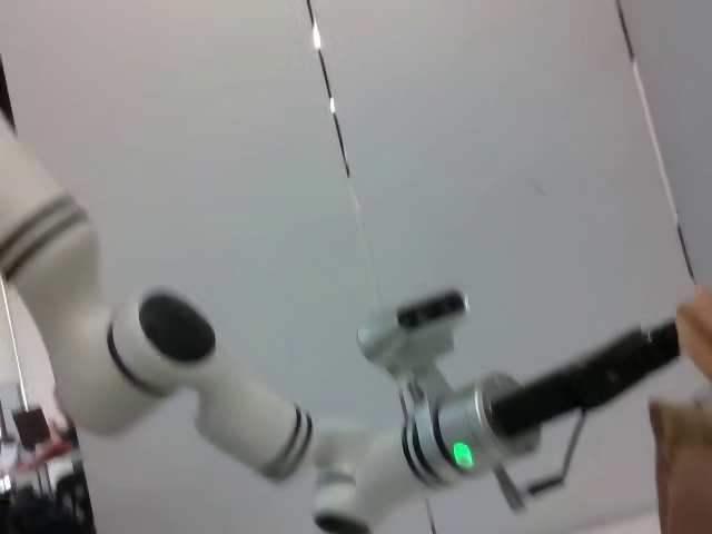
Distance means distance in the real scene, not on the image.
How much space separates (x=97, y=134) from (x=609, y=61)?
680 millimetres

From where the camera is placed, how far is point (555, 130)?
901 millimetres

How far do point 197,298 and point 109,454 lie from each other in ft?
0.710

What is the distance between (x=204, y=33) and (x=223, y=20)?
0.030 metres

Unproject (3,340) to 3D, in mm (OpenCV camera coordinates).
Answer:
(-988, 199, 1870)

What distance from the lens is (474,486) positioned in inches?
34.03

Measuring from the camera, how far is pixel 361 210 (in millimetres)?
883

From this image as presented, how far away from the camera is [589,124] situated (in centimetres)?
90.4

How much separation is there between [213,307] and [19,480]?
827 millimetres

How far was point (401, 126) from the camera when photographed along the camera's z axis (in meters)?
0.893

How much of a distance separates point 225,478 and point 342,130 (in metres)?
0.468

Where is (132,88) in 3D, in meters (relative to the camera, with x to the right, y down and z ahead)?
(-0.299, -0.234, 0.880)

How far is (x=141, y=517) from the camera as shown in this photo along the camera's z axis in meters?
0.832

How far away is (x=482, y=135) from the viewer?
89.7 centimetres

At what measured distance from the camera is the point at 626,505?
34.21 inches

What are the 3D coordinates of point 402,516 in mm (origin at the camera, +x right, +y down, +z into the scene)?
(49, 314, 858)

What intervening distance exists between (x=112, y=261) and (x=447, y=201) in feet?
1.440

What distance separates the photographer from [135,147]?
87.5 centimetres
